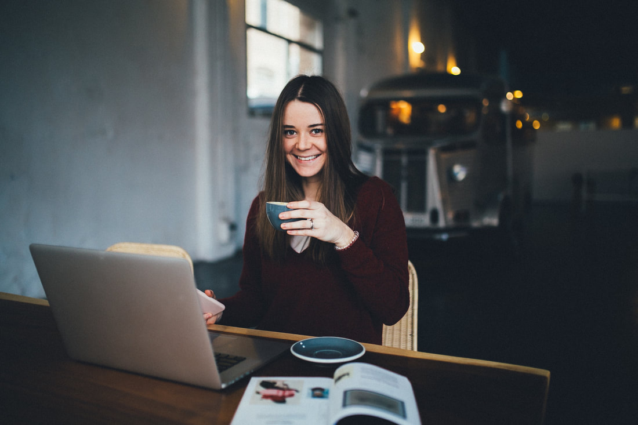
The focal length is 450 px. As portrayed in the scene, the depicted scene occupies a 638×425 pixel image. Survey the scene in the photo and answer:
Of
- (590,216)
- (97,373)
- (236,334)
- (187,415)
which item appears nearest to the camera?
(187,415)

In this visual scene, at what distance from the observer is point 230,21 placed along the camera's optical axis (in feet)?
15.8

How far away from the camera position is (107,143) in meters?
3.53

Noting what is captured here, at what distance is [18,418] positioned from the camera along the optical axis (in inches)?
26.3

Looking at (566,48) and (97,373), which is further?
(566,48)

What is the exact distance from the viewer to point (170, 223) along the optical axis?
4254 mm

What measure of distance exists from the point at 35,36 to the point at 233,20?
2328 mm

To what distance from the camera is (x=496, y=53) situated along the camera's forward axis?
15.8m

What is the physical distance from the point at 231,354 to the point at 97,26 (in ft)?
11.0

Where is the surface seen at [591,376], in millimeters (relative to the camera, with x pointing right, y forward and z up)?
(1318, 2201, -794)

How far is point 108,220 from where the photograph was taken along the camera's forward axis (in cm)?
356

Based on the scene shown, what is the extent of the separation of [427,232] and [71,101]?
353cm

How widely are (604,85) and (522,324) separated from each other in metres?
15.3

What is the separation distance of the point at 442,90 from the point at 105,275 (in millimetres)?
4886

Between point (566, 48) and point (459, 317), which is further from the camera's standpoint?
point (566, 48)

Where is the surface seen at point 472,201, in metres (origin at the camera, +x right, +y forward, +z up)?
(1.64, 4.85, 0.12)

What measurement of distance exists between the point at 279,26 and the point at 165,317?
569 centimetres

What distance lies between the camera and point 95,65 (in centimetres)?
339

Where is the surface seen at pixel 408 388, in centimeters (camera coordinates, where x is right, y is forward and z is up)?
(14, 70, -27)

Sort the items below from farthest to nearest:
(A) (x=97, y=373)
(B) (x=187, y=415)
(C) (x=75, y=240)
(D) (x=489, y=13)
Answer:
(D) (x=489, y=13) → (C) (x=75, y=240) → (A) (x=97, y=373) → (B) (x=187, y=415)

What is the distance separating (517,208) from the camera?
5938 mm

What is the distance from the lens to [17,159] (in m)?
2.85

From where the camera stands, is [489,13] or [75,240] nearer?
[75,240]
